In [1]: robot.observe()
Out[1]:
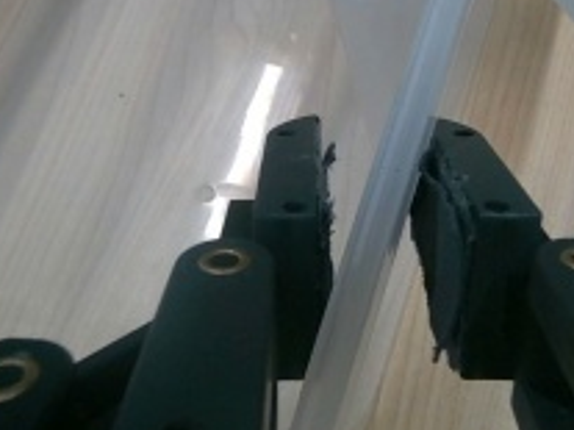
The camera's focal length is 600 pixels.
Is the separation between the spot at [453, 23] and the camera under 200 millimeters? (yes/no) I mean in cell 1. yes
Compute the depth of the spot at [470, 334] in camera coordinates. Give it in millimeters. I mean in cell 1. 82
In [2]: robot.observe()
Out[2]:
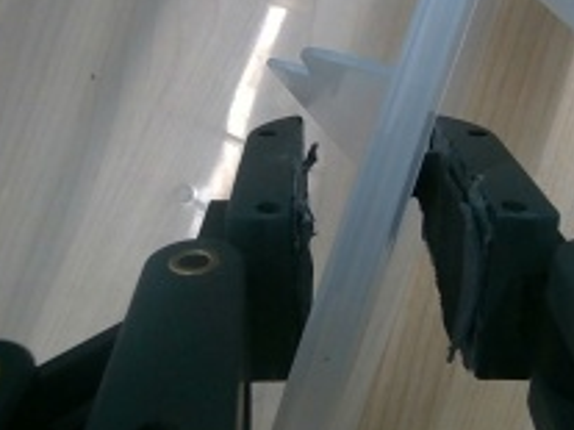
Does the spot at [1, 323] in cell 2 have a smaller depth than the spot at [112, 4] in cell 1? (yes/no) yes
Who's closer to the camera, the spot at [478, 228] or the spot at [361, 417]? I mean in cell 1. spot at [478, 228]
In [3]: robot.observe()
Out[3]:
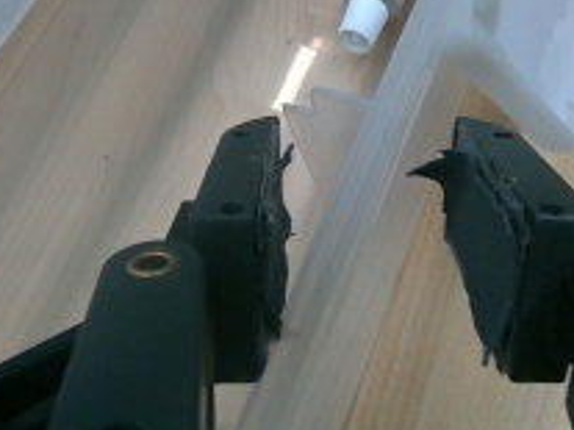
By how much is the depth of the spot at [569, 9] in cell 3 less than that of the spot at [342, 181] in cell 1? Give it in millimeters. 46
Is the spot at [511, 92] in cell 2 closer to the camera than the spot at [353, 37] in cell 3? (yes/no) yes
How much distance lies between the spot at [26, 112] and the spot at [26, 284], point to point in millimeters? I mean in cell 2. 56
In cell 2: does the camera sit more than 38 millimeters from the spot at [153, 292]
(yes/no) yes
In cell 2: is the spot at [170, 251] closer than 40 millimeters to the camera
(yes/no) no
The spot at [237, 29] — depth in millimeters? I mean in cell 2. 185
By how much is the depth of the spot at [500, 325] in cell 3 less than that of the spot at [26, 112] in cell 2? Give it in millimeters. 120
